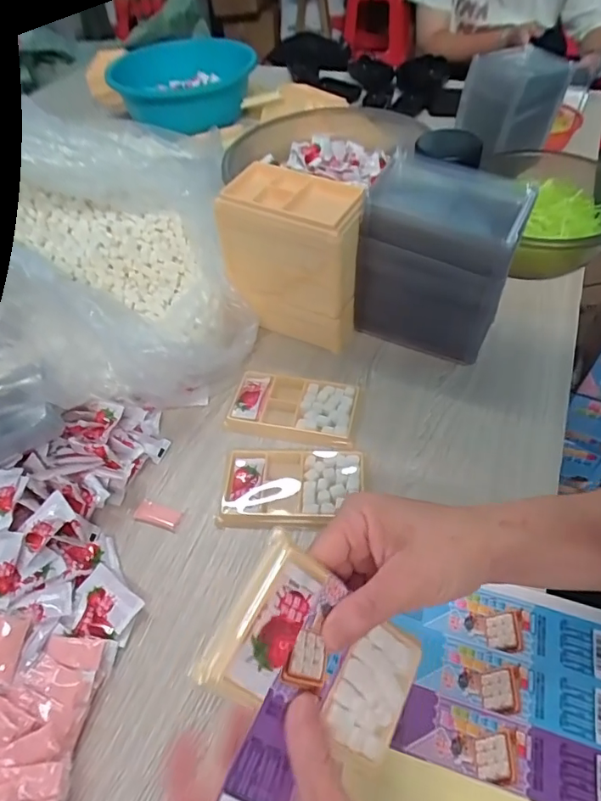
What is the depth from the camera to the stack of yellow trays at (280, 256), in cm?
54.0
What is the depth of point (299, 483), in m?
0.44
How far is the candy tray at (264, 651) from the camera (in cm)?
26.2
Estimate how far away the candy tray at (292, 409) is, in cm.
50.8
